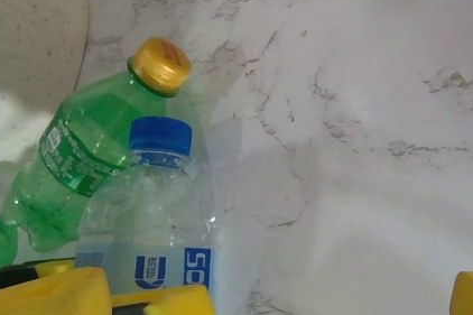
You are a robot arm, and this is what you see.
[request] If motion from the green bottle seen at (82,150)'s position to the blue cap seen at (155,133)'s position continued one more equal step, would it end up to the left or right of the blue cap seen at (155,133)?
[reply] right
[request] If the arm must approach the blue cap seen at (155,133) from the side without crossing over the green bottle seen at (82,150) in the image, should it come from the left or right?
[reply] right
